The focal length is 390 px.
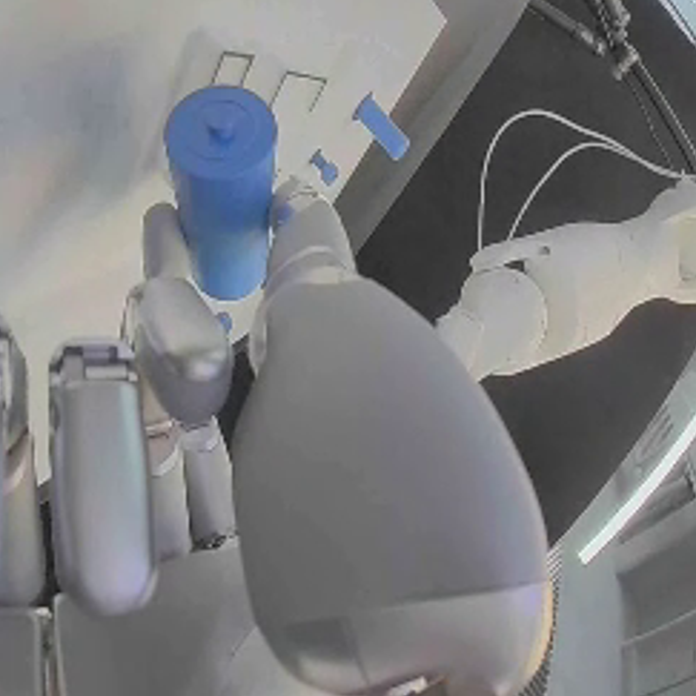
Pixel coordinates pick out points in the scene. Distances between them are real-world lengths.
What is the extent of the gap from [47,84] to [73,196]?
0.139 ft

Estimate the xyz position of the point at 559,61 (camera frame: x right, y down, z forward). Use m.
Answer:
(0.434, -0.420, 0.624)

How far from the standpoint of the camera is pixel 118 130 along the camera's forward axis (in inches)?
4.40

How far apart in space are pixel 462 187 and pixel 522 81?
8.28 inches

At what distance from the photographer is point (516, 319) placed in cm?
35.8

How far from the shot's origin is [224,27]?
121mm

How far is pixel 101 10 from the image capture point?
7.7cm

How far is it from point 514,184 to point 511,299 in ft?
1.46

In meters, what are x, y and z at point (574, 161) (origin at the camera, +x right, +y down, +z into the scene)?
(0.447, -0.269, 0.659)

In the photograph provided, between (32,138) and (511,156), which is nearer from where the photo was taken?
(32,138)

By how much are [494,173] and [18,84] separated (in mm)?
780

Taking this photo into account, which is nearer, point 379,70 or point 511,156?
point 379,70

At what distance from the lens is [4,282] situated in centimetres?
10.5

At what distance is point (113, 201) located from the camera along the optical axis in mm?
133

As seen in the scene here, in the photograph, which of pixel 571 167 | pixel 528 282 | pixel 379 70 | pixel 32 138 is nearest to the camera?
pixel 32 138

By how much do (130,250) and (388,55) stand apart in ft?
0.71

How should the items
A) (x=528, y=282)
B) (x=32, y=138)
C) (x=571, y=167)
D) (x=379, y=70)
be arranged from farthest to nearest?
(x=571, y=167), (x=528, y=282), (x=379, y=70), (x=32, y=138)

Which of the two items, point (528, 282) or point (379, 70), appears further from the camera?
point (528, 282)

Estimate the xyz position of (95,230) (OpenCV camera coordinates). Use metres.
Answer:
(-0.104, -0.039, 0.135)

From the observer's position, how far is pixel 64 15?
68mm

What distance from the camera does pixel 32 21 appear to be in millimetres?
61

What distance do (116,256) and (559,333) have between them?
1.261 ft

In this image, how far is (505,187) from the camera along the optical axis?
2.344ft
